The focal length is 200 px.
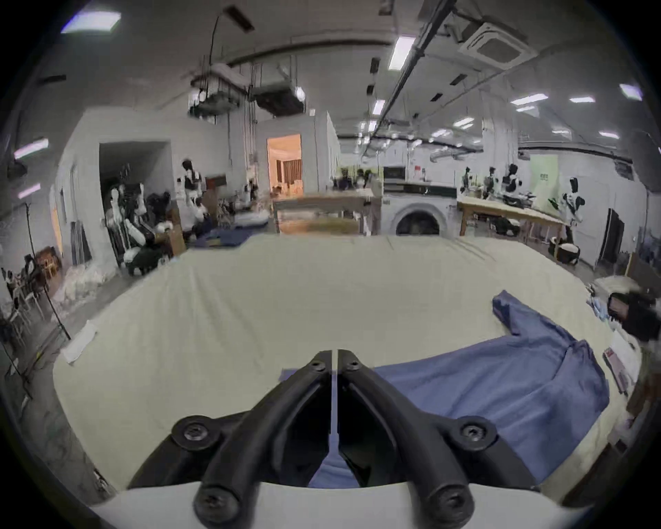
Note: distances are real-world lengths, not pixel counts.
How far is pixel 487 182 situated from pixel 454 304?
5.746 m

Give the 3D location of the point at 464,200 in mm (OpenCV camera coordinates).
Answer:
(1035, -499, 1245)

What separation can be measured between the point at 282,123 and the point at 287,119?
20.4 cm

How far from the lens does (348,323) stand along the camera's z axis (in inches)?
15.07

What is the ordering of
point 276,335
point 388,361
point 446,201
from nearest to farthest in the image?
point 388,361 < point 276,335 < point 446,201

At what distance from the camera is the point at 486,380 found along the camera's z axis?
21.9cm

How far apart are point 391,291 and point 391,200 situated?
96.8cm

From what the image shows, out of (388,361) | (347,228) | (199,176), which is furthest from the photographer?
(199,176)

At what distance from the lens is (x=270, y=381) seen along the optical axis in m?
0.259

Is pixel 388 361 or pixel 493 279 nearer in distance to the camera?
pixel 388 361

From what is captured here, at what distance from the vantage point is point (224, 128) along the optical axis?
447.3 cm

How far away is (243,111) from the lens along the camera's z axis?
4305 millimetres

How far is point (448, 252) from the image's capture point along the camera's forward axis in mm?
726

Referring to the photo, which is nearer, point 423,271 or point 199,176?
point 423,271

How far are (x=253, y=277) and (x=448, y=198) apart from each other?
1364mm

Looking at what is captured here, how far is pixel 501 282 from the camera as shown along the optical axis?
48.1 centimetres

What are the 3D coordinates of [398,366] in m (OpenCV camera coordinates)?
(0.109, 0.163, 0.276)

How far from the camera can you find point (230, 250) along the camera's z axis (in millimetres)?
780

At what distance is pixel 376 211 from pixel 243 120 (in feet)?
18.834

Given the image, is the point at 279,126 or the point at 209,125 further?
the point at 279,126

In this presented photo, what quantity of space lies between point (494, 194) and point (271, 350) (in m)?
6.024

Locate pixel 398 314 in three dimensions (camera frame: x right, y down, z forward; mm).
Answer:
(146, 108, 400)

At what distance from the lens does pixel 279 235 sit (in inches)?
39.59
